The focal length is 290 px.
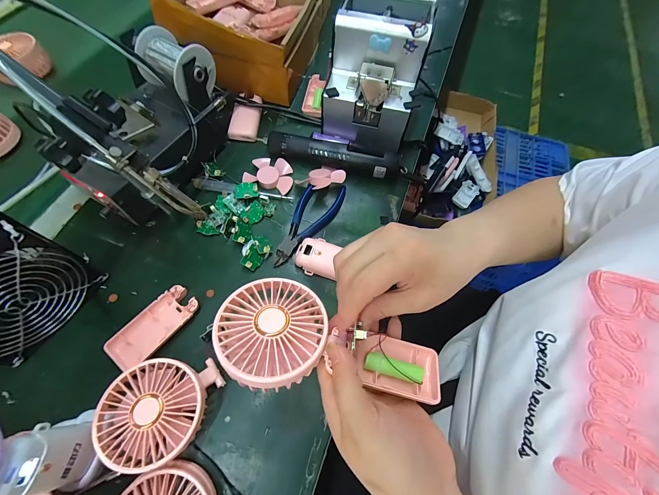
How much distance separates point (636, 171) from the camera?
246mm

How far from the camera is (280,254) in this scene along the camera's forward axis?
372 mm

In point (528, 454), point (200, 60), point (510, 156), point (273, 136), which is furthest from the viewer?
point (510, 156)

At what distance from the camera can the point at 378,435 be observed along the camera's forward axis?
0.182 m

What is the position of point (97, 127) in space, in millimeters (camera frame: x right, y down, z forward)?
(-183, -94, 226)

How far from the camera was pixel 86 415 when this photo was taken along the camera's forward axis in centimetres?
28.1

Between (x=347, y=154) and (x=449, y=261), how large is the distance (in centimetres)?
25.3

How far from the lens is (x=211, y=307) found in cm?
34.3

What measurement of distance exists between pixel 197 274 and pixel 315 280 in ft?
0.484

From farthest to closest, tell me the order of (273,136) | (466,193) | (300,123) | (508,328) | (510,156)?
(510,156) → (466,193) → (300,123) → (273,136) → (508,328)

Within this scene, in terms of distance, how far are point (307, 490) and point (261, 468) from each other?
0.048 metres

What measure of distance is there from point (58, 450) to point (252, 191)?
31.0 centimetres

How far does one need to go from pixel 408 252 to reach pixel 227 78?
44.4 cm

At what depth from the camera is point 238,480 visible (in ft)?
0.902

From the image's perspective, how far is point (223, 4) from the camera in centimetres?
46.6

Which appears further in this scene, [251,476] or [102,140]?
[251,476]

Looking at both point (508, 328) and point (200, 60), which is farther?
point (200, 60)

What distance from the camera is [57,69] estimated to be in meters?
0.507

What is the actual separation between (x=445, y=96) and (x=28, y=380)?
1.158m

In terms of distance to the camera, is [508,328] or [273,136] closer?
[508,328]

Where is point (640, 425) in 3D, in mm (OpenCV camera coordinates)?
(177, 101, 164)

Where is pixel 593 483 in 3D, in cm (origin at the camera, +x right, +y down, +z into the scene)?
(14.9, 13.3, 16.2)

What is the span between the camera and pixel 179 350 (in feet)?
1.045
